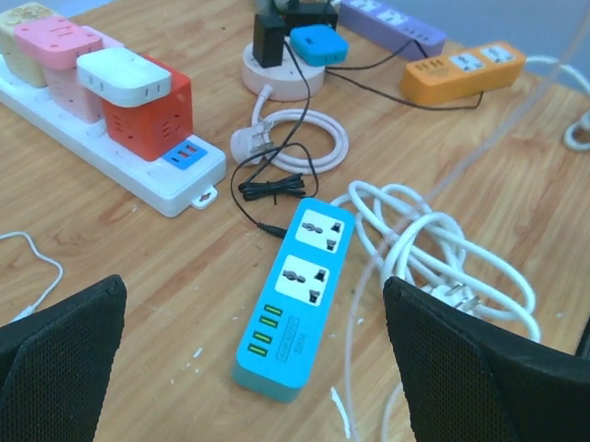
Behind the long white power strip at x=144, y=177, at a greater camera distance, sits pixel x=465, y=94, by 0.191 metres.
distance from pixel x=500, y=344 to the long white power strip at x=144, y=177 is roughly 0.332 metres
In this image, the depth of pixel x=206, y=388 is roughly 0.289 metres.
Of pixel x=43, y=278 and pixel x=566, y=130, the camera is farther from pixel x=566, y=130.
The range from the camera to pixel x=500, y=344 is 0.091 metres.
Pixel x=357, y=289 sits 0.357 metres from the camera.
